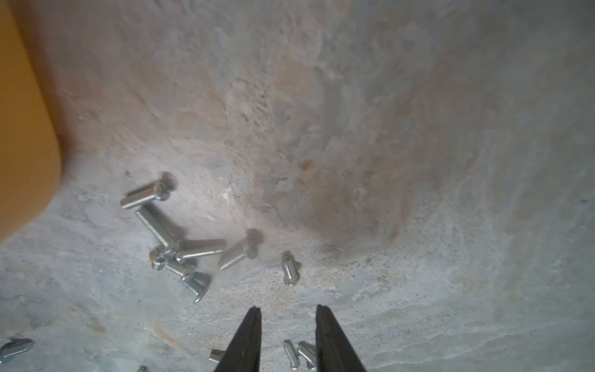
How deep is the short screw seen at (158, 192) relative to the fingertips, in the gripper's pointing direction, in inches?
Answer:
The forward offset of the short screw seen at (158, 192) from the gripper's fingertips along the tool axis is 0.5 inches.
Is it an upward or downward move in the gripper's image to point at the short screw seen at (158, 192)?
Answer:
In the gripper's camera frame, the direction toward the short screw seen at (158, 192) is up.
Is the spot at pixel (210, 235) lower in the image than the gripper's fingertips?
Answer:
No.
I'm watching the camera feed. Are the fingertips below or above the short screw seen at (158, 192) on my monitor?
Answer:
The fingertips appear below the short screw seen at (158, 192) in the image.
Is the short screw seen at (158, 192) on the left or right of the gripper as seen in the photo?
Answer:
To line up with the short screw seen at (158, 192), the gripper must shift left.
